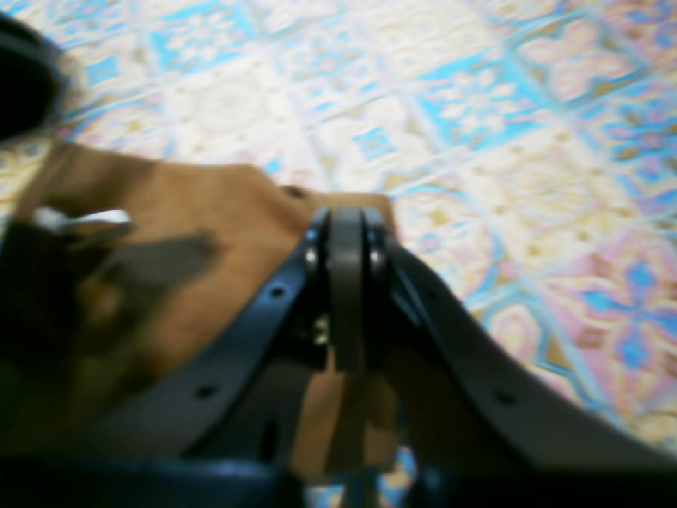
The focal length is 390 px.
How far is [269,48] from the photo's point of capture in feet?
1.096

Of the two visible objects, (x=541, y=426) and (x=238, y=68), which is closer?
(x=541, y=426)

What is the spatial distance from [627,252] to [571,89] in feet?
0.447

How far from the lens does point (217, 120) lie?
308 millimetres

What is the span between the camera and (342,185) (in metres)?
0.278

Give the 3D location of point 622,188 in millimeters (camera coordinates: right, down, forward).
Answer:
(197, -45, 260)

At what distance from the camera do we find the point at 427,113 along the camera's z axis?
0.296m

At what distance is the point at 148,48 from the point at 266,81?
0.117 m

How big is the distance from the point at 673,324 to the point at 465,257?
129mm

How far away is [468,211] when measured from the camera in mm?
263

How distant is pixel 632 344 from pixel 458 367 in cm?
22.9

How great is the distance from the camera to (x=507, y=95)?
0.297 m

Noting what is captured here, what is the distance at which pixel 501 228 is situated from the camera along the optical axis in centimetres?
25.7

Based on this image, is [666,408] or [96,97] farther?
[96,97]

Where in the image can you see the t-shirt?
[197, 212]

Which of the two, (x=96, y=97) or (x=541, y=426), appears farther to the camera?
(x=96, y=97)

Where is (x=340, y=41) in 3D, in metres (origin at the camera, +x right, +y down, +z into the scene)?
(0.002, -0.181, 0.330)

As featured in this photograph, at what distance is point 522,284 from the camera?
9.54 inches
